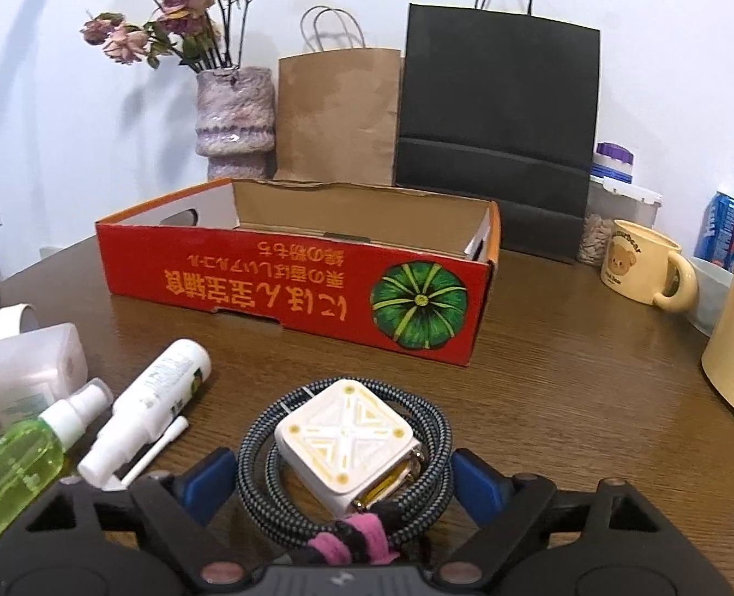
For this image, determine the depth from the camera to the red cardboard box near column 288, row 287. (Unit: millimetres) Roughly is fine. ~266 millimeters
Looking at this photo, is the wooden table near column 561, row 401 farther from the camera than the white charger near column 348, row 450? yep
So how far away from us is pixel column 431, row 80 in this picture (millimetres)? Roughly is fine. ~467 millimeters
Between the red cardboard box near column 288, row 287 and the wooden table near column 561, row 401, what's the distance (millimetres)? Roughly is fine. ~191 millimeters
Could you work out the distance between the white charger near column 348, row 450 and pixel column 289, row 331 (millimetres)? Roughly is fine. ~164 millimeters
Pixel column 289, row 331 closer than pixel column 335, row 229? yep
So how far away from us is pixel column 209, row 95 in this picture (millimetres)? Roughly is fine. ~543 millimeters
